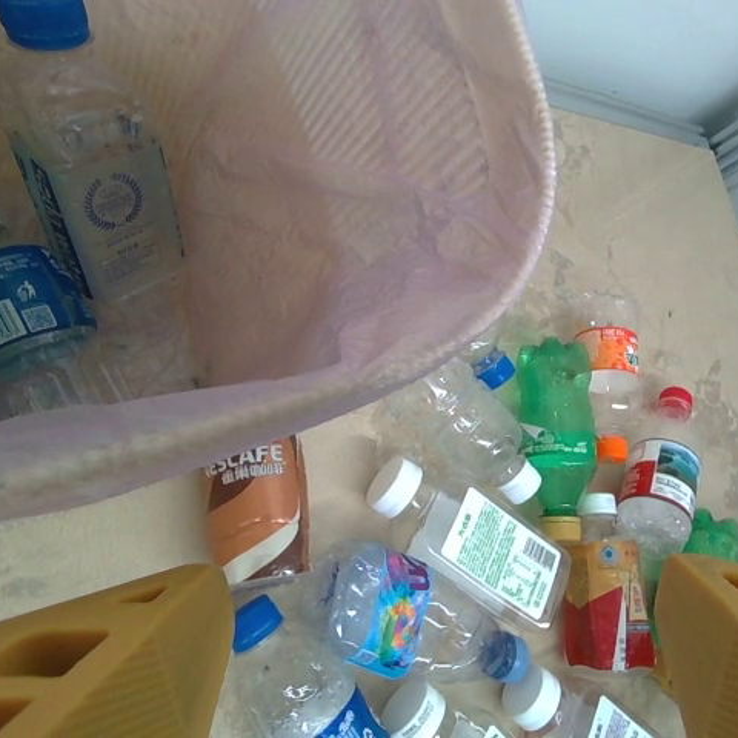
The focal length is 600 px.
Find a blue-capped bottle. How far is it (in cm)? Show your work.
Pixel: (79, 129)
Endpoints: (18, 165), (148, 114)
Size in pixels = √((148 − 18)² + (165 − 114)²) = 140 px
True size ≈ 6.4 cm
Depth = focal length × true size ÷ size in pixels = 600 × 6.4 ÷ 140 = 27.4 cm
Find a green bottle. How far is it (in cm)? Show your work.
Pixel: (554, 369)
Endpoints: (551, 337), (565, 541)
Size in pixels = √((565 − 551)² + (541 − 337)²) = 204 px
True size ≈ 16.2 cm
Depth = focal length × true size ÷ size in pixels = 600 × 16.2 ÷ 204 = 47.6 cm
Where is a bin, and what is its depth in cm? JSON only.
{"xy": [359, 145], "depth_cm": 20.6}
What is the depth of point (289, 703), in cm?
31.7
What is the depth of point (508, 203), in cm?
14.3
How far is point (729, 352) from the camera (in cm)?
71.9
